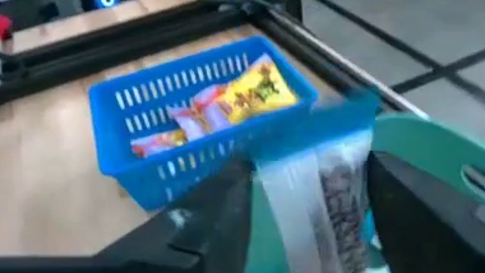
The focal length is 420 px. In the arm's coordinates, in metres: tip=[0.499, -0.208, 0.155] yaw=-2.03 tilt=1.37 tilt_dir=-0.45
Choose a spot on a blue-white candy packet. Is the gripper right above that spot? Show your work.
Blue-white candy packet: at (331, 218)
Going straight down, the gripper lands at: (321, 173)
Gap right in the image ≈ 0.002 m
Gap up in the image ≈ -0.007 m
Image right, in the arm's axes = (cos(yaw), sin(yaw)) = (cos(-2.03), sin(-2.03)) = (-0.443, -0.896)
Image up, in the arm's axes = (-sin(yaw), cos(yaw)) = (0.896, -0.443)
Move = gap right · image right + gap up · image up = 0.002 · (-0.443, -0.896) + (-0.007) · (0.896, -0.443) = (-0.007, 0.001) m
Goal = tip + move = (0.499, -0.208) + (-0.007, 0.001) = (0.492, -0.207) m
Length of the move = √((-0.007)² + 0.001²) = 0.007 m
Lined up (within 0.02 m)? 0.007 < 0.02, so yes
